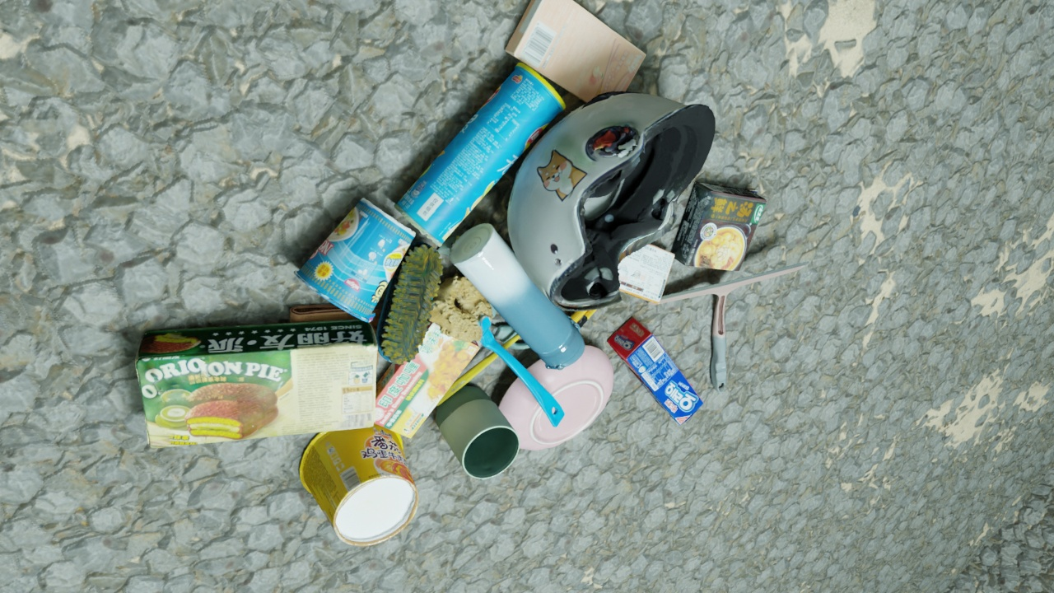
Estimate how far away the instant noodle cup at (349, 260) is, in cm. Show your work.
Edge pixels: (389, 214), (329, 302)
True size across the line of sight ≈ 11.5 cm
Size in pixels = √((389 − 329)² + (302 − 214)²) = 107 px
Focal length ≈ 760 px
Depth = focal length × true size / size in pixels = 760 × 11.5 / 107 = 81.7 cm
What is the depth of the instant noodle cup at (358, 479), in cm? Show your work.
Edge pixels: (303, 486), (416, 486)
True size across the line of sight ≈ 14.3 cm
Size in pixels = 416 − 303 = 113 px
Depth = focal length × true size / size in pixels = 760 × 14.3 / 113 = 96.2 cm
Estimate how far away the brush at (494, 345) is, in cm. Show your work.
Edge pixels: (466, 278), (553, 426)
True size across the line of sight ≈ 21.5 cm
Size in pixels = √((553 − 466)² + (426 − 278)²) = 172 px
Depth = focal length × true size / size in pixels = 760 × 21.5 / 172 = 95.0 cm
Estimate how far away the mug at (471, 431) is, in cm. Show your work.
Edge pixels: (452, 395), (505, 470)
True size across the line of sight ≈ 12.2 cm
Size in pixels = √((505 − 452)² + (470 − 395)²) = 92 px
Depth = focal length × true size / size in pixels = 760 × 12.2 / 92 = 100.8 cm
